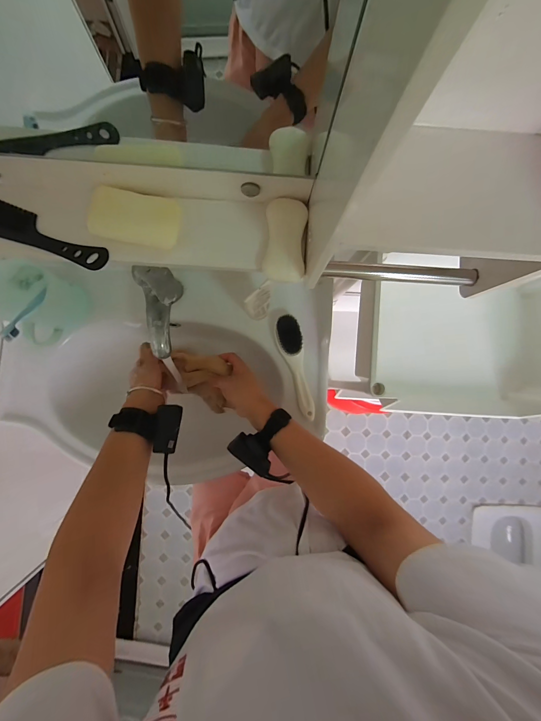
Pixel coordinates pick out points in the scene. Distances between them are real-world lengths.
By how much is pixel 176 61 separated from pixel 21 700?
0.765 meters

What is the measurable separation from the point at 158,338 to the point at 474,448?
1.547 m

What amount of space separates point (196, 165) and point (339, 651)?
471 mm

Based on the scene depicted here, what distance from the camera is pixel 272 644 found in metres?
0.250

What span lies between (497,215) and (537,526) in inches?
70.39

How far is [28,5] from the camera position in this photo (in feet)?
1.892

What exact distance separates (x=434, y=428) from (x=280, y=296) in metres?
1.191

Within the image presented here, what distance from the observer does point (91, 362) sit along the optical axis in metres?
0.585

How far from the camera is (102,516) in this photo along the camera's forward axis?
359mm

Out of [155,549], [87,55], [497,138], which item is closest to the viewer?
[497,138]

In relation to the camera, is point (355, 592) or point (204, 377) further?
point (204, 377)

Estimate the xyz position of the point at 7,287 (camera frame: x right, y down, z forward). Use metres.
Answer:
(-0.421, -0.117, 0.485)

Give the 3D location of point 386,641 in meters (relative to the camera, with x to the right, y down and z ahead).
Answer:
(0.082, 0.198, 0.214)

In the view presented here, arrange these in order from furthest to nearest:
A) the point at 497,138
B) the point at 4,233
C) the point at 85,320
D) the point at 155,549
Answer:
1. the point at 155,549
2. the point at 85,320
3. the point at 4,233
4. the point at 497,138

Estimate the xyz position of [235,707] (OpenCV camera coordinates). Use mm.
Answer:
(-25, 249, 218)

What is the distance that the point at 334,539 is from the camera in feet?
1.319

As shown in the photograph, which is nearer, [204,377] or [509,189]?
[509,189]

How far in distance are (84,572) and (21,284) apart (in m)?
0.452

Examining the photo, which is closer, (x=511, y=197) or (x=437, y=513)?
(x=511, y=197)

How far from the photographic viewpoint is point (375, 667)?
202 mm

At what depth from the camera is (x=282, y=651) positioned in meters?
0.242

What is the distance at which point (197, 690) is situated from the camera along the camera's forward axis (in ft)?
0.766

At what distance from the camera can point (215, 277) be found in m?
0.556
